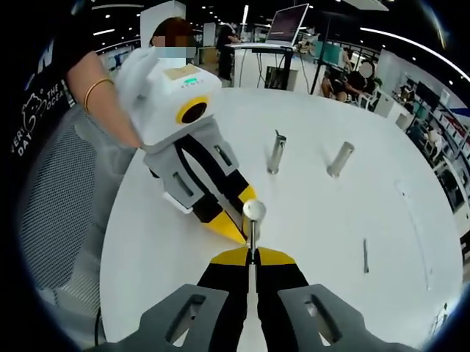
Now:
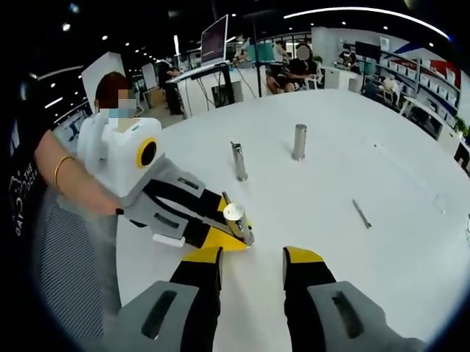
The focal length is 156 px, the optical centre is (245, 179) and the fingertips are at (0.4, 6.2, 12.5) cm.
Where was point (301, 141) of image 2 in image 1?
[342, 159]
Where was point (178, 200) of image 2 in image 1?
[204, 167]
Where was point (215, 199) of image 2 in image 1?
[241, 184]
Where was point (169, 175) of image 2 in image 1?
[207, 138]
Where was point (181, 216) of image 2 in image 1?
[199, 186]
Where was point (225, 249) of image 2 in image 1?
[224, 234]
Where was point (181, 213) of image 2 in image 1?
[201, 183]
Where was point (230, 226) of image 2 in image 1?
[244, 221]
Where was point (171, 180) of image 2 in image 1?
[207, 144]
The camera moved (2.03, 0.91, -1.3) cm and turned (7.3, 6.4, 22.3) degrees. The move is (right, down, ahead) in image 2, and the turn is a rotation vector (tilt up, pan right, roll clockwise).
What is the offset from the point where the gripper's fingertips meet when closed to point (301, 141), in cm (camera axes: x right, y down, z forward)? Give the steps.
Match in image 1: (342, 159)
Lens distortion: too large to triangulate
Estimated depth ≈ 24.7 cm
Right of the camera ≈ 9.5 cm
Down from the camera ≈ -6.4 cm
From the fingertips = (right, down, depth) − fingertips = (9.5, -6.4, 24.7) − (0.4, 6.2, 12.5) = (9.1, -12.6, 12.2) cm
If I closed now, would that point be between the fingertips? no
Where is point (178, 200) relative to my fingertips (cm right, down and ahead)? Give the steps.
Match in image 1: (204, 167)
Lens distortion: too large to triangulate
Estimated depth ≈ 16.9 cm
Right of the camera ≈ -7.8 cm
Down from the camera ≈ 2.5 cm
From the fingertips = (right, down, depth) − fingertips = (-7.8, 2.5, 16.9) − (0.4, 6.2, 12.5) = (-8.2, -3.7, 4.4) cm
If I closed now, would that point be between the fingertips? no
